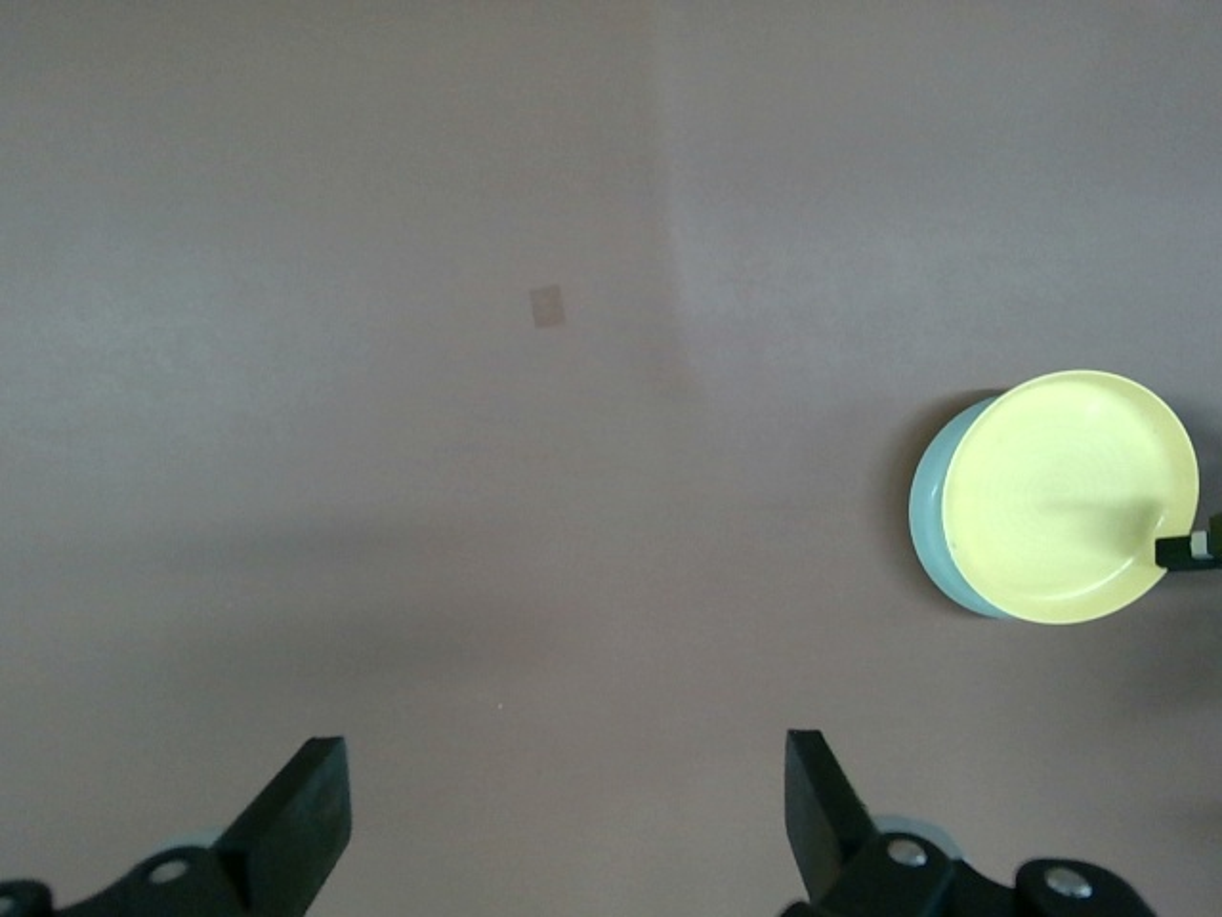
The physical width of the yellow plate comes out to 165 millimeters.
